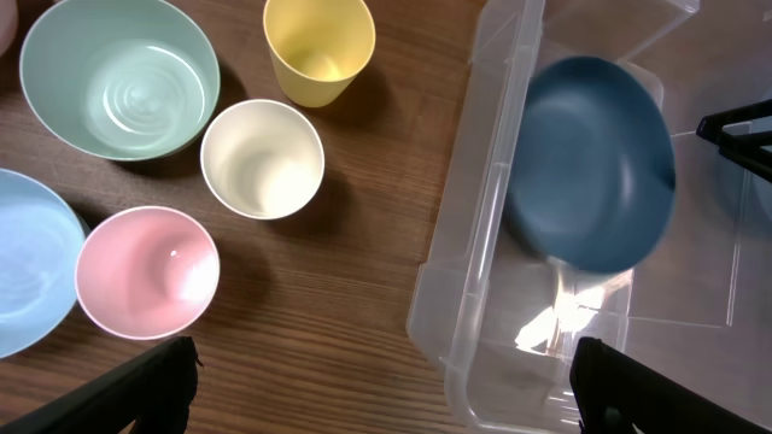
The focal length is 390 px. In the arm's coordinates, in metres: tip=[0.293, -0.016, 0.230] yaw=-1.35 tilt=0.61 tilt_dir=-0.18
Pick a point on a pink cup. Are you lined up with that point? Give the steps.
Pink cup: pixel (148, 261)
Going straight down, the gripper lands at: (309, 285)
Offset right in the image ~ -0.121 m
Offset up in the image ~ 0.019 m
Image right, in the arm's axes = (cos(yaw), sin(yaw)) = (cos(-1.35), sin(-1.35)) = (0.219, -0.976)
Image up, in the arm's axes = (-sin(yaw), cos(yaw)) = (0.976, 0.219)
Move = offset right * image right + offset up * image up = -0.121 * (0.219, -0.976) + 0.019 * (0.976, 0.219) = (-0.008, 0.122) m
Target = tip + move = (0.293, -0.016) + (-0.008, 0.122) = (0.285, 0.106) m
Length of the move = sqrt((-0.008)**2 + 0.122**2) = 0.122 m
Lined up (within 0.02 m)? 0.122 >= 0.02, so no
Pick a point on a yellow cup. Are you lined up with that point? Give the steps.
Yellow cup: pixel (320, 30)
Going straight down, the gripper lands at: (309, 285)
Offset right in the image ~ 0.001 m
Offset up in the image ~ 0.209 m
Image right, in the arm's axes = (cos(yaw), sin(yaw)) = (cos(-1.35), sin(-1.35)) = (0.219, -0.976)
Image up, in the arm's axes = (-sin(yaw), cos(yaw)) = (0.976, 0.219)
Move = offset right * image right + offset up * image up = 0.001 * (0.219, -0.976) + 0.209 * (0.976, 0.219) = (0.204, 0.045) m
Target = tip + move = (0.293, -0.016) + (0.204, 0.045) = (0.497, 0.029) m
Length of the move = sqrt(0.204**2 + 0.045**2) = 0.209 m
Lined up (within 0.02 m)? 0.209 >= 0.02, so no
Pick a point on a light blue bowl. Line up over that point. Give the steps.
Light blue bowl: pixel (44, 229)
Going straight down, the gripper lands at: (309, 285)
Offset right in the image ~ -0.193 m
Offset up in the image ~ 0.041 m
Image right, in the arm's axes = (cos(yaw), sin(yaw)) = (cos(-1.35), sin(-1.35)) = (0.219, -0.976)
Image up, in the arm's axes = (-sin(yaw), cos(yaw)) = (0.976, 0.219)
Move = offset right * image right + offset up * image up = -0.193 * (0.219, -0.976) + 0.041 * (0.976, 0.219) = (-0.002, 0.197) m
Target = tip + move = (0.293, -0.016) + (-0.002, 0.197) = (0.291, 0.181) m
Length of the move = sqrt((-0.002)**2 + 0.197**2) = 0.197 m
Lined up before moving (within 0.02 m)? 0.197 >= 0.02, so no
